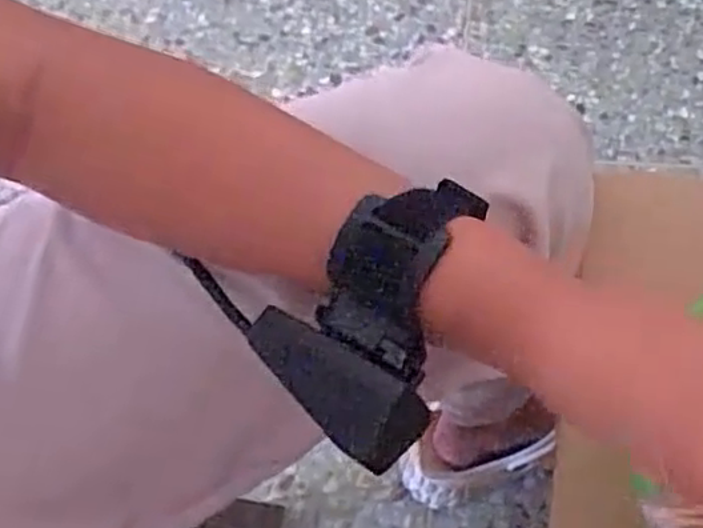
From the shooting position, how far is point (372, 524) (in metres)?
0.811

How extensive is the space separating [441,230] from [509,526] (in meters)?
0.591

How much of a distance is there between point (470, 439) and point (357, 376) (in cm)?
45.1

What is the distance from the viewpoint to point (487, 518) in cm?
79.4

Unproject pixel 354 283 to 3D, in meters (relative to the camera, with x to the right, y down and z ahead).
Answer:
(0.003, 0.006, 0.290)

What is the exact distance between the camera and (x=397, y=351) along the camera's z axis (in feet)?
0.945

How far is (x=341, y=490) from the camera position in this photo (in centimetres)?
82.8

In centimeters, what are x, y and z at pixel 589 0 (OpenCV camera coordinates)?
(33.7, -37.8, 106.8)

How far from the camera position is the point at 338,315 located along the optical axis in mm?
296

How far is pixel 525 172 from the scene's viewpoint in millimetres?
330

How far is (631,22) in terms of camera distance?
1044mm

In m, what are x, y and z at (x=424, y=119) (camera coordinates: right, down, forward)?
(0.033, -0.066, 0.361)

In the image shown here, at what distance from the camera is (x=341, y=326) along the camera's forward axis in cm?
29.6

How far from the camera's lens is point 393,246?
0.277 m
